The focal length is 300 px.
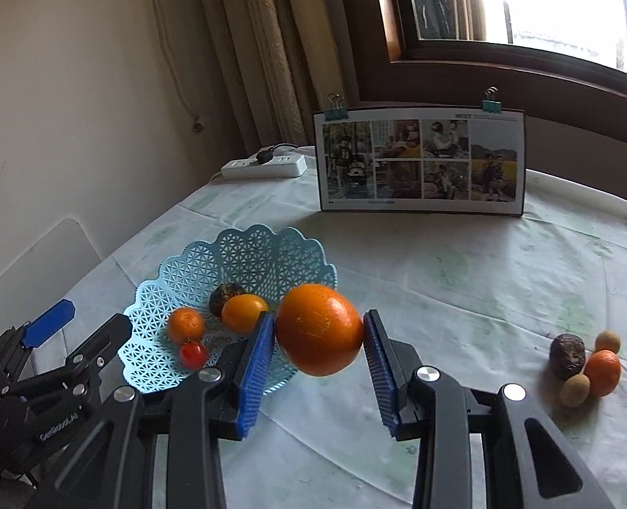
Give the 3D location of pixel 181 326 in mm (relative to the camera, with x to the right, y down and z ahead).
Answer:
(-128, 71, 259)

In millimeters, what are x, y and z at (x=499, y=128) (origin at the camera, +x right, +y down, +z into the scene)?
(240, -161, 299)

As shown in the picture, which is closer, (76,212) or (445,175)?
(445,175)

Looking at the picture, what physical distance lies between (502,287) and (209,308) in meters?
0.32

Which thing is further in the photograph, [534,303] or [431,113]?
[431,113]

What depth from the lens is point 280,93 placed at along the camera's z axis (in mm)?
739

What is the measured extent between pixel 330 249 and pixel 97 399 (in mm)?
299

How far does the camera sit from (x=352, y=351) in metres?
0.11

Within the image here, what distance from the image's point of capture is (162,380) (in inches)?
8.71

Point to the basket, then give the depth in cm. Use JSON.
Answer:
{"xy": [245, 244], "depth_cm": 33.2}

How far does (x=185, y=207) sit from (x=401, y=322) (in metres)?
0.47

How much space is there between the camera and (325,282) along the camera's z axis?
0.26 metres

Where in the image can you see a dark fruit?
[568,356]

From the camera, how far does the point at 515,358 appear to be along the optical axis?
195mm

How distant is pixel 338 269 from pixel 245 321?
0.12 meters

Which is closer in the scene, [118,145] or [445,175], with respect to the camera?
[445,175]

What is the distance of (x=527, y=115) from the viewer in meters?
0.52

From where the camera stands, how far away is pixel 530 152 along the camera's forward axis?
54.8 cm

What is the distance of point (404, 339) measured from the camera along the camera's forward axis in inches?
9.55
